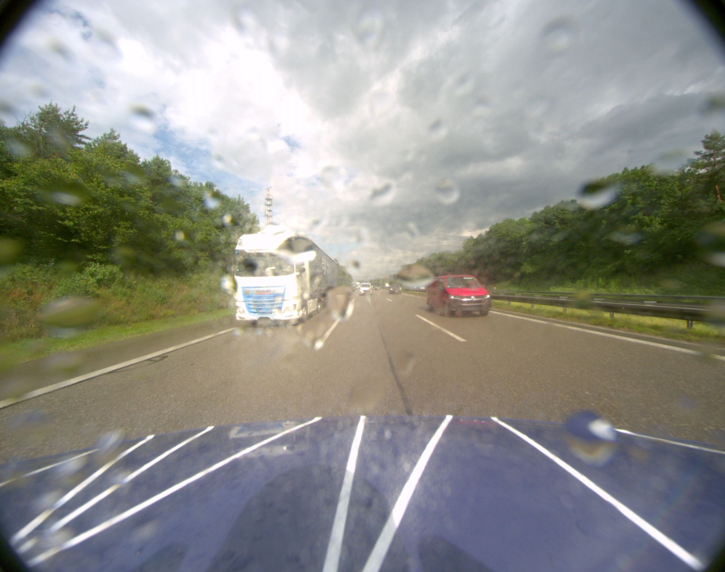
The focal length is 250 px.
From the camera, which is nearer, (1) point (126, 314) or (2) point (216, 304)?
(1) point (126, 314)

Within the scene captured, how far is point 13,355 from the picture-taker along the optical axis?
7.69m

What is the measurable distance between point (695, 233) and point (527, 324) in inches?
1375

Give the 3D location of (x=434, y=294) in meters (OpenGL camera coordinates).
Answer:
(3.70, -0.30, -13.40)

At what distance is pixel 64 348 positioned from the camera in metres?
8.80

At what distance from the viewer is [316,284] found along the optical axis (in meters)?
13.7

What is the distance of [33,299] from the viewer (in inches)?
406

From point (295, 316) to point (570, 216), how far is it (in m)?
60.5

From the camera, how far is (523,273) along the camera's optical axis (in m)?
57.5

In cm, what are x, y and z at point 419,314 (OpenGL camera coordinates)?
(286, -133, -1320)

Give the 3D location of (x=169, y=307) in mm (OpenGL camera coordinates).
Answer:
(-11849, -1101, -15471)

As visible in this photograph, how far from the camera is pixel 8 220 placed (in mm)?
11125

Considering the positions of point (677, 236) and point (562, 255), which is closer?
point (677, 236)

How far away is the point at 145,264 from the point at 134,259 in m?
0.72

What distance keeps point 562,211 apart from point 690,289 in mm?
31540

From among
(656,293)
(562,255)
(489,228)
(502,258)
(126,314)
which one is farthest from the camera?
(489,228)

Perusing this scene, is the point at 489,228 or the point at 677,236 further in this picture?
the point at 489,228

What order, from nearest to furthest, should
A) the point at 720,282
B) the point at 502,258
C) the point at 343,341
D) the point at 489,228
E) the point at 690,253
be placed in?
the point at 343,341
the point at 720,282
the point at 690,253
the point at 502,258
the point at 489,228

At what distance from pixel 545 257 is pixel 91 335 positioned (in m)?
62.2

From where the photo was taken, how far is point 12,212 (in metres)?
11.2

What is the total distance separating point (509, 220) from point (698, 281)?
4752 centimetres

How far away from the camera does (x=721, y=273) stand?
24.8 meters

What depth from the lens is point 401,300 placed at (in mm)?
23991
